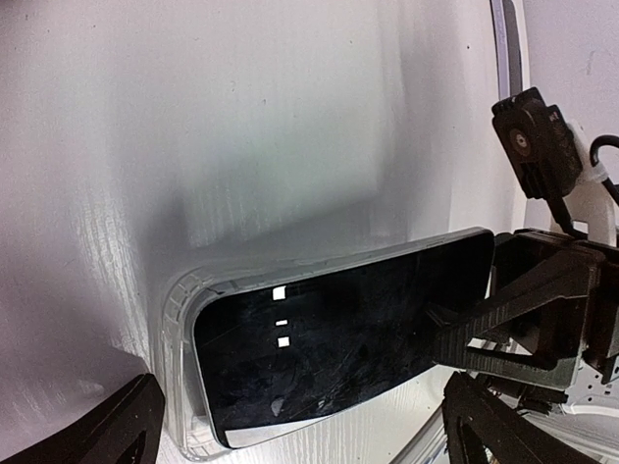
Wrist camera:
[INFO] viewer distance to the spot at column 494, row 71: 11 inches.
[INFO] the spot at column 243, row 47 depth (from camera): 4 inches.
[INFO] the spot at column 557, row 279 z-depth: 4 inches.
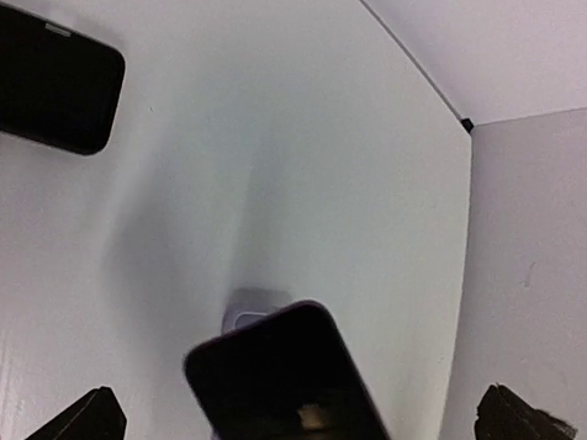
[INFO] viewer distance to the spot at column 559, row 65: 22 inches.
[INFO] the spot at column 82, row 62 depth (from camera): 9 inches.
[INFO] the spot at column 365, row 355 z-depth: 18 inches.
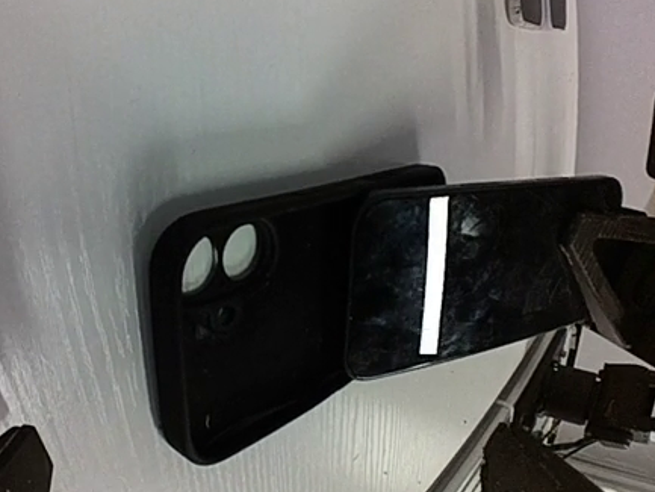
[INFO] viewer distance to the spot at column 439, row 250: 7 inches.
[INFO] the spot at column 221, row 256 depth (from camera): 5 inches.
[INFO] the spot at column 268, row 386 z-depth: 6 inches.
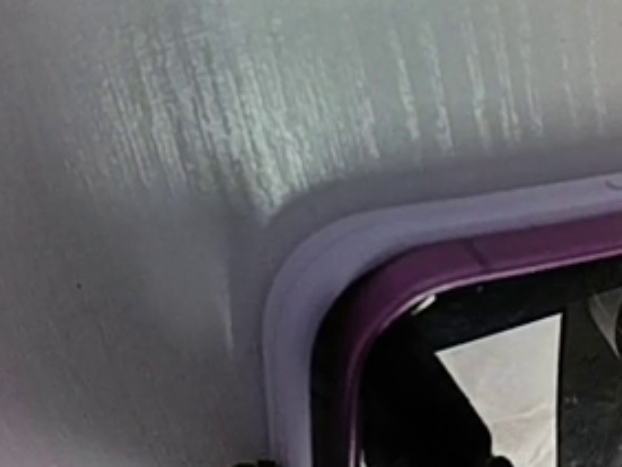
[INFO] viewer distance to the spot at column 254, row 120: 3 inches.
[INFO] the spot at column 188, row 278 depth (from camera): 4 inches.
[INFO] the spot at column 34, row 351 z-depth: 3 inches.
